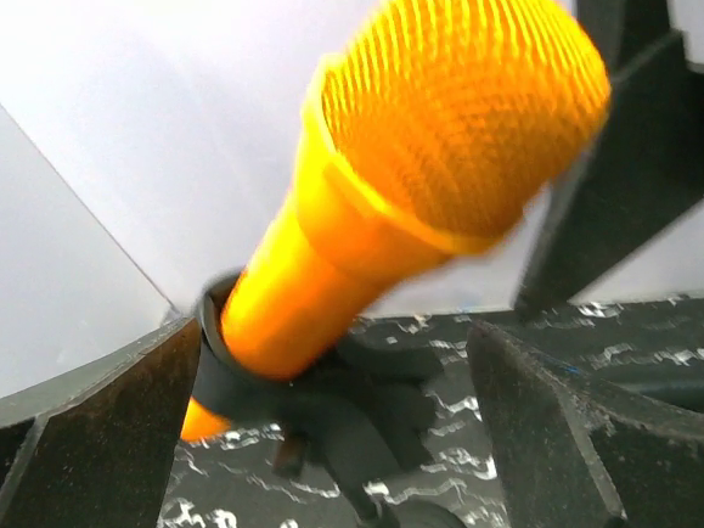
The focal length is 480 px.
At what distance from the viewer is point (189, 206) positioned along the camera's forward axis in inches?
22.44

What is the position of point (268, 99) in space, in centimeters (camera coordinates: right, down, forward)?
(-8.0, -15.8, 45.6)

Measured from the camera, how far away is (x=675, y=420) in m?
0.074

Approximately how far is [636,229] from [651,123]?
1.43 inches

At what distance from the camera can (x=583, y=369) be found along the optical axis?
0.470 metres

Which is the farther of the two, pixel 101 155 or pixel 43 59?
pixel 101 155

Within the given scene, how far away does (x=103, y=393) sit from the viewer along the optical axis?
88 mm

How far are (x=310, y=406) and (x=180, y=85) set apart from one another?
40.0 centimetres

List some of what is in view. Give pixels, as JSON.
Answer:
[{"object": "orange microphone", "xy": [445, 135]}]

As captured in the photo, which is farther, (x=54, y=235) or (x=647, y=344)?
(x=54, y=235)

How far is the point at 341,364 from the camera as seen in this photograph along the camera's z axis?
171 mm

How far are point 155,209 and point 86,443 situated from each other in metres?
0.550

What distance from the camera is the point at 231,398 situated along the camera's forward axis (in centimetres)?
16.2

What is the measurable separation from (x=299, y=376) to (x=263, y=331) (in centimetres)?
2.9

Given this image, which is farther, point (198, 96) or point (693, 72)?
point (198, 96)

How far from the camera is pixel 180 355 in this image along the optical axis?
0.131 metres

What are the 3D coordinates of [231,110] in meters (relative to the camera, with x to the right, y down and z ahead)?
(-0.119, -0.152, 0.469)

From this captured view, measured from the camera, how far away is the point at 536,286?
0.523 ft
